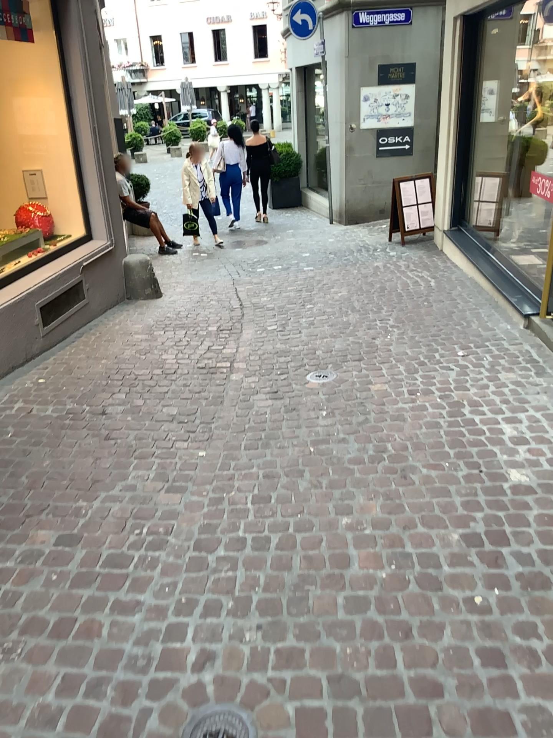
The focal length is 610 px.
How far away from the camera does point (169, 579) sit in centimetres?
227

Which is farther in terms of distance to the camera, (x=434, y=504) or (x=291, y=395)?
(x=291, y=395)

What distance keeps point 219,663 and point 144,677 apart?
0.75 feet

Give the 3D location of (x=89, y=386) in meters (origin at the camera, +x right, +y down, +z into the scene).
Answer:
(-1.23, 0.17, 4.05)

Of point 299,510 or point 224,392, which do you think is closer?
point 299,510

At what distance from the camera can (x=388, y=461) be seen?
9.75 ft

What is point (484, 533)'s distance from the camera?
2.39 m

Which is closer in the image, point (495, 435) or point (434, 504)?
point (434, 504)

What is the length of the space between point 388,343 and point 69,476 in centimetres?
252

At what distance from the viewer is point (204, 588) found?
222 centimetres

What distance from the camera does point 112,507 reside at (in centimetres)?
273

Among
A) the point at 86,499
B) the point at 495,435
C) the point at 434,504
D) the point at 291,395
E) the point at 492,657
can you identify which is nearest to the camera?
the point at 492,657

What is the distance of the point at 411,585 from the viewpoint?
7.07 feet

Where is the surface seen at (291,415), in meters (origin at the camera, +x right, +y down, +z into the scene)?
(0.09, 0.31, 3.55)

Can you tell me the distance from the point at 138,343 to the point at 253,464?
2165 mm

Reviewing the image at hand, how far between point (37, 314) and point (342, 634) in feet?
11.6

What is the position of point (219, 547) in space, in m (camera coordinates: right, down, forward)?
(-0.22, 0.74, 2.43)

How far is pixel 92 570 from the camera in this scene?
7.63ft

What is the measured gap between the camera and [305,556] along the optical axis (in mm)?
2344

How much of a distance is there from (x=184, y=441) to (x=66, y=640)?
1.41m

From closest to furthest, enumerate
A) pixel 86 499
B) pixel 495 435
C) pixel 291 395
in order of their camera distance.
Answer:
1. pixel 86 499
2. pixel 495 435
3. pixel 291 395

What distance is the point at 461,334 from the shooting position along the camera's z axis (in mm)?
4594

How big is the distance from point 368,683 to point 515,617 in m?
0.56
